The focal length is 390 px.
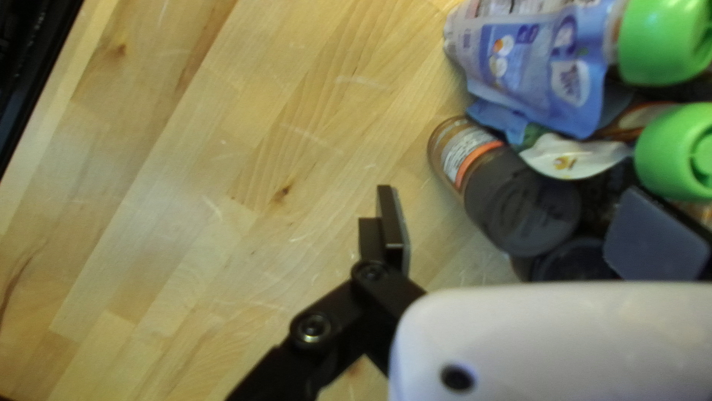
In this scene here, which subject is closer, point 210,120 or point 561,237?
point 561,237

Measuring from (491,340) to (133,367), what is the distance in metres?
0.35

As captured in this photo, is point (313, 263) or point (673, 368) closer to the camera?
point (673, 368)

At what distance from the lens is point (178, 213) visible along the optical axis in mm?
282

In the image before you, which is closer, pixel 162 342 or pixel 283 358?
pixel 283 358

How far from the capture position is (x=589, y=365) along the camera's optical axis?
69mm

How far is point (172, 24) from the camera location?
0.24 m

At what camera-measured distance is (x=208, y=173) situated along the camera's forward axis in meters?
0.27

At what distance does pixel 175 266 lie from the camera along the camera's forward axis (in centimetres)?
29.8

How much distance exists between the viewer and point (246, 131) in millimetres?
263

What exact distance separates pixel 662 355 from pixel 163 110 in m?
0.27

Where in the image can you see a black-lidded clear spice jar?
(512, 197)

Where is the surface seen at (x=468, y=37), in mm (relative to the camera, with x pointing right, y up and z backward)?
(63, 82, -205)

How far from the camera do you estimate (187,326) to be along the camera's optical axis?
319 millimetres

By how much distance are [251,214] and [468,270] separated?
0.571ft

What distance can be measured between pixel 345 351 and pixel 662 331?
7.3 cm

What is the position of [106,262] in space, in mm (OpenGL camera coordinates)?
(-183, -51, -295)

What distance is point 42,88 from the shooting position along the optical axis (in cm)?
24.8
